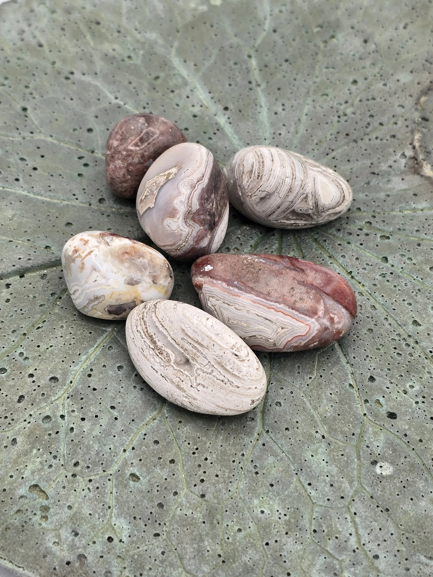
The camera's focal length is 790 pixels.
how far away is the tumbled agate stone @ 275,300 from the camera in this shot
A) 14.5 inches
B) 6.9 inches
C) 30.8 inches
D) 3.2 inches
B
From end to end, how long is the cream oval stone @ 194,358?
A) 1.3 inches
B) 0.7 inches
A
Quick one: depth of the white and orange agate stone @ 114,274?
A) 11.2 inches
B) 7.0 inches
B
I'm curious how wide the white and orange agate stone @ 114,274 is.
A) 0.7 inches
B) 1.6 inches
A
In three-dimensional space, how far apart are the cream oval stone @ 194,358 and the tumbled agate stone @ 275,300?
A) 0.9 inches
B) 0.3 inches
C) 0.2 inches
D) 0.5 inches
A
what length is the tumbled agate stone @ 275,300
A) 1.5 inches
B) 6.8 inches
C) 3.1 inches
A
